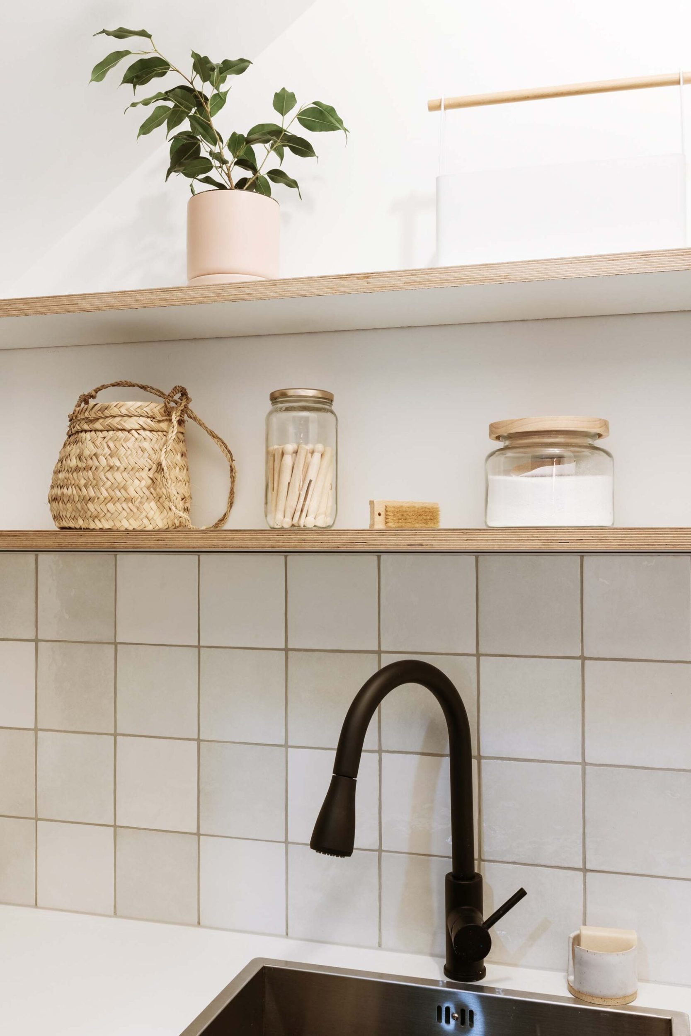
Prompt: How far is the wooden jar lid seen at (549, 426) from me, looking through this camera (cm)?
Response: Looks like 140.0 cm.

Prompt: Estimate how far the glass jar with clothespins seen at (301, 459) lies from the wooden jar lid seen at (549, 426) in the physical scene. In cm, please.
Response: About 30.7 cm.

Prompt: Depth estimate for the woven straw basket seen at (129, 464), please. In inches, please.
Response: Roughly 59.7 in from the viewpoint.

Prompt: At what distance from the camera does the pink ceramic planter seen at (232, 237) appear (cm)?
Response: About 151.2 cm from the camera.

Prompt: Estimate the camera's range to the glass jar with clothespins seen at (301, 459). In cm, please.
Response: 150.0 cm.

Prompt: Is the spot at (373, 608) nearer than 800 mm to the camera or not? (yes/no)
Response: No.

